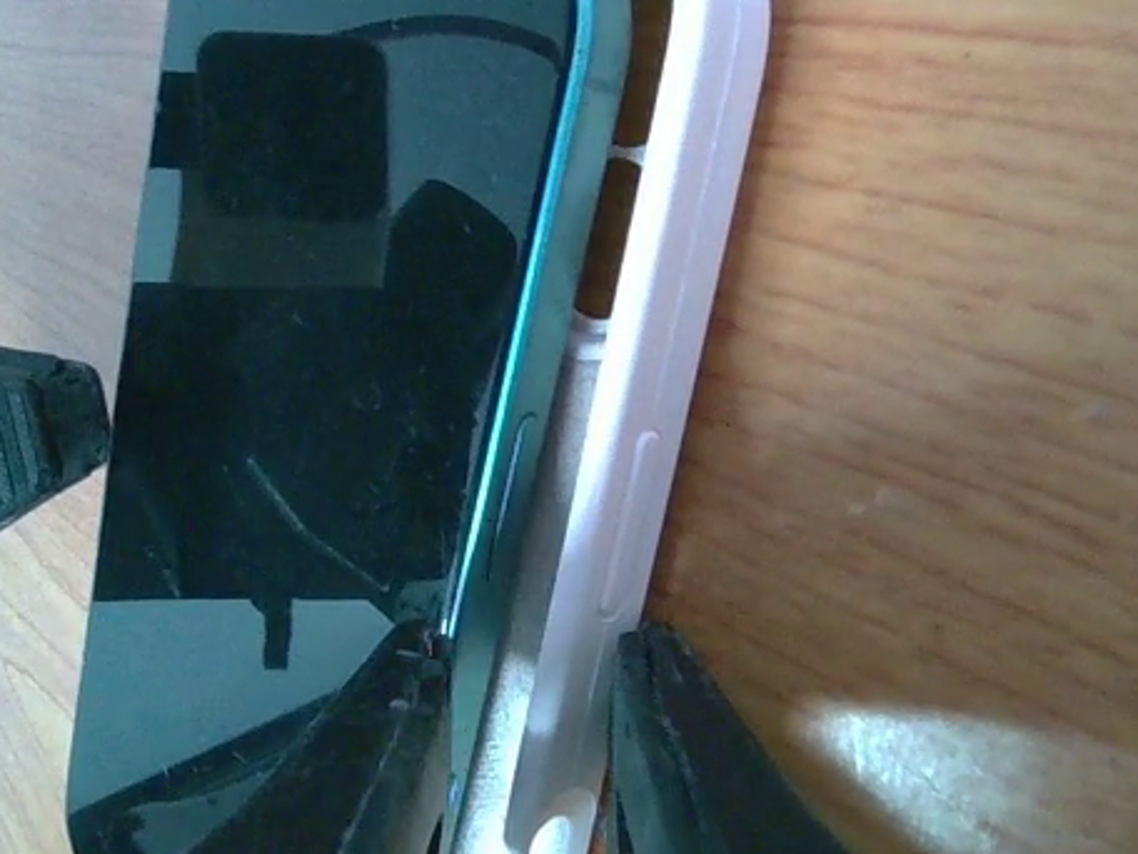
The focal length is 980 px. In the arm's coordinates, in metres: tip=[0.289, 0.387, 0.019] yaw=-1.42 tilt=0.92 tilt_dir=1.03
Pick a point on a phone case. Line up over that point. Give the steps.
Phone case: pixel (517, 842)
Going straight down, the gripper lands at: (540, 660)
Error right in the image ≈ -0.003 m
Error up in the image ≈ -0.018 m
Image right, in the arm's axes = (cos(yaw), sin(yaw)) = (cos(-1.42), sin(-1.42)) = (0.150, -0.989)
Image up, in the arm's axes = (-sin(yaw), cos(yaw)) = (0.989, 0.150)
Move = error right × image right + error up × image up = -0.003 × (0.150, -0.989) + (-0.018) × (0.989, 0.150) = (-0.018, 0.000) m
New position = tip + move = (0.289, 0.387) + (-0.018, 0.000) = (0.271, 0.387) m
Distance to move = √((-0.018)² + 0.000²) = 0.018 m
Lined up to begin with (within 0.02 m)? 0.018 < 0.02, so yes
